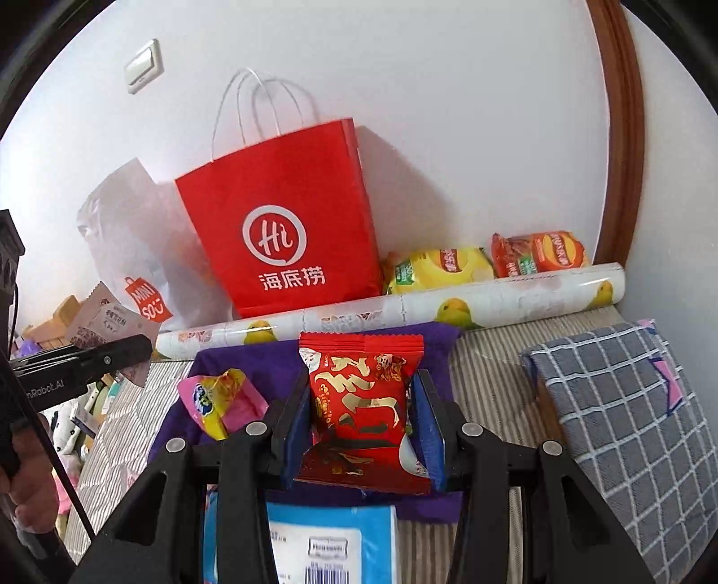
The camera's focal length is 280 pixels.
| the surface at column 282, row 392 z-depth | 0.32 m |
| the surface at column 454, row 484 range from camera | 0.06 m |
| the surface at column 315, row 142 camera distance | 0.25 m |
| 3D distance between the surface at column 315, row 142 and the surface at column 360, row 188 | 0.08 m |
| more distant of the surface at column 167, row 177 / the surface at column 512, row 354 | the surface at column 167, row 177 |
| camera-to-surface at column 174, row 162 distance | 0.34 m |
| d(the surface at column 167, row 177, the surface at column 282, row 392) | 0.42 m |
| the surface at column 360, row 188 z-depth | 0.30 m |
